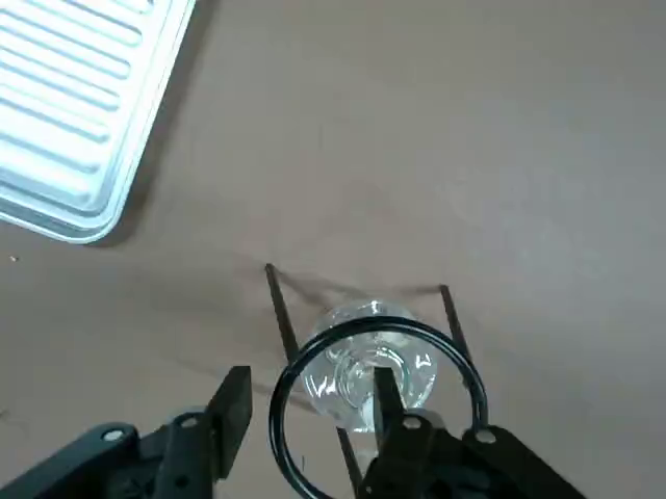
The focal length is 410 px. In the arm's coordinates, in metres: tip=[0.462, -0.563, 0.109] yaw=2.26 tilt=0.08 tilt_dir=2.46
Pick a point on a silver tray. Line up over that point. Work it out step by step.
Silver tray: at (86, 64)
Where the gripper would land: (311, 313)
Offset right in the image: about -0.132 m
Offset up in the image: about 0.156 m
Image right, in the arm's axes = (cos(yaw), sin(yaw)) = (cos(2.26), sin(2.26)) = (-0.636, 0.772)
Image up, in the arm's axes = (-sin(yaw), cos(yaw)) = (-0.772, -0.636)
Move = offset right * image right + offset up * image up = -0.132 * (-0.636, 0.772) + 0.156 * (-0.772, -0.636) = (-0.036, -0.201) m
Goal = tip + move = (0.462, -0.563) + (-0.036, -0.201) = (0.426, -0.764) m
Distance to move = sqrt((-0.036)^2 + (-0.201)^2) = 0.204 m
Lined up before the move (within 0.02 m)? 0.204 >= 0.02, so no
